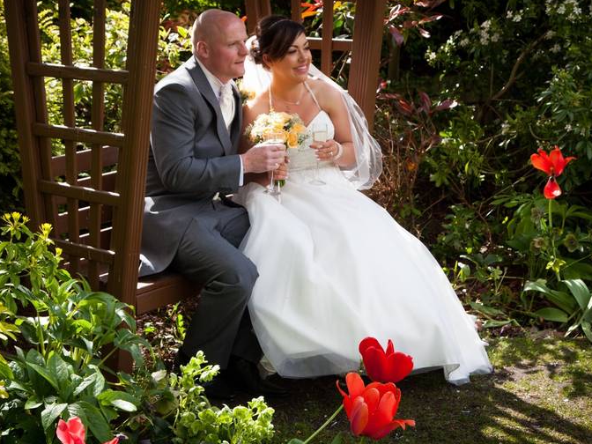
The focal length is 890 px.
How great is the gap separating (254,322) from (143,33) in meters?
1.32

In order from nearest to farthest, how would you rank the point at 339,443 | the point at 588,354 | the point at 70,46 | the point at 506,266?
the point at 339,443, the point at 70,46, the point at 588,354, the point at 506,266

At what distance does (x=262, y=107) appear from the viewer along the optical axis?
4.34 metres

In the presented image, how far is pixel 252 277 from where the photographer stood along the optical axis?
3753mm

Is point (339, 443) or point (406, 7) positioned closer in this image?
point (339, 443)

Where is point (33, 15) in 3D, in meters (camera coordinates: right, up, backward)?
(-1.04, 0.82, -3.47)

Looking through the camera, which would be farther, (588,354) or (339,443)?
(588,354)

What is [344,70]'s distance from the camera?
660 centimetres

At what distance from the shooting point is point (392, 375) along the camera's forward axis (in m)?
2.31

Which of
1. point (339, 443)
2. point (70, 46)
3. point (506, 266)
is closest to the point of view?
point (339, 443)

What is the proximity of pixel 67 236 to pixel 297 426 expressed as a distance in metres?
1.32

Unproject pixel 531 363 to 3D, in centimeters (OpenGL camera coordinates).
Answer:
(112, -67, -428)

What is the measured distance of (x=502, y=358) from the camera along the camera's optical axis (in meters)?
4.34

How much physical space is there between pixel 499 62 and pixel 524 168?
0.80 metres

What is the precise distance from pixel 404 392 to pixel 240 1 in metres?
4.37

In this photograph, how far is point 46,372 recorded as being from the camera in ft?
7.30

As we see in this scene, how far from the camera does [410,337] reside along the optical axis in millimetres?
3866

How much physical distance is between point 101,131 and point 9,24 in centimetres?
59

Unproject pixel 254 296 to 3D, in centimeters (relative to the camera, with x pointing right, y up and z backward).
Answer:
(-18, -32, -380)

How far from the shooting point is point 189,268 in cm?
376

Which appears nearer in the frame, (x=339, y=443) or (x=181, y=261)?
(x=339, y=443)

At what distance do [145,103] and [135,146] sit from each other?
0.16m

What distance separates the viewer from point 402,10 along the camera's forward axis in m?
5.87
